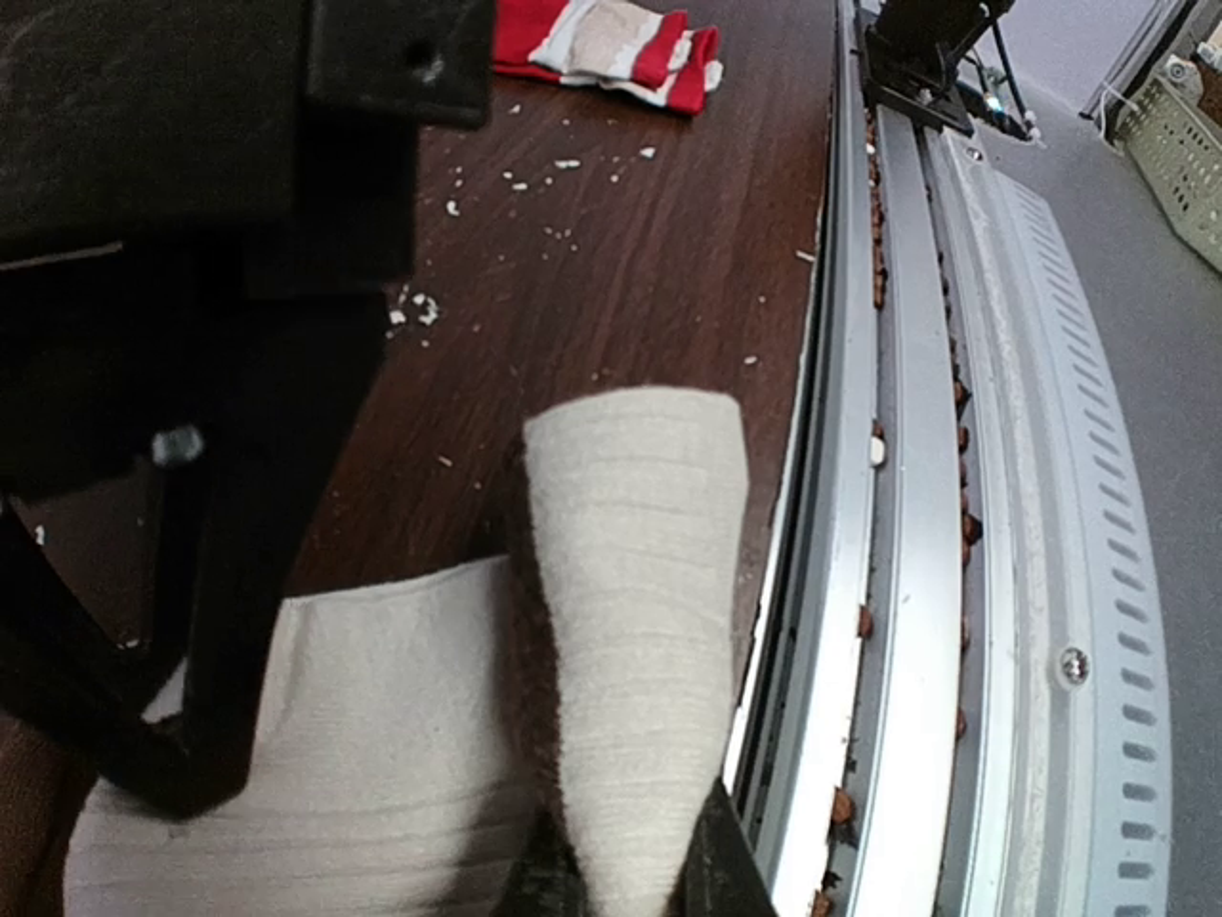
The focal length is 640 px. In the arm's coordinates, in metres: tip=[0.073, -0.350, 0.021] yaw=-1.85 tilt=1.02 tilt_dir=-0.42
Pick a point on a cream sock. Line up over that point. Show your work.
Cream sock: pixel (631, 574)
Where the gripper would land: (634, 804)
Gap right in the image ≈ -0.007 m
Gap up in the image ≈ 0.027 m
Image right, in the arm's axes = (cos(yaw), sin(yaw)) = (cos(-1.85), sin(-1.85)) = (-0.276, -0.961)
Image up, in the arm's axes = (-sin(yaw), cos(yaw)) = (0.961, -0.276)
Move = gap right × image right + gap up × image up = -0.007 × (-0.276, -0.961) + 0.027 × (0.961, -0.276) = (0.028, -0.001) m
New position = tip + move = (0.073, -0.350) + (0.028, -0.001) = (0.101, -0.351) m
Length of the move = √(0.028² + (-0.001)²) = 0.028 m
Lined up before moving (within 0.02 m)? 0.028 ≥ 0.02, so no
